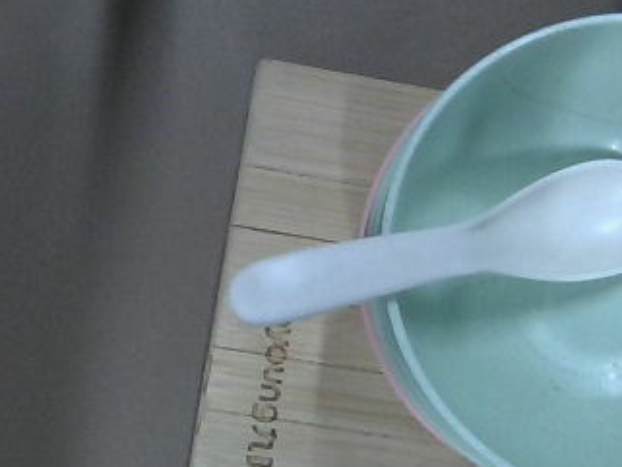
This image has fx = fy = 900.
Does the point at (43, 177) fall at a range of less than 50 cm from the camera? Yes
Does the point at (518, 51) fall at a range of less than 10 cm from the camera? No
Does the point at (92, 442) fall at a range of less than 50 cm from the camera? Yes
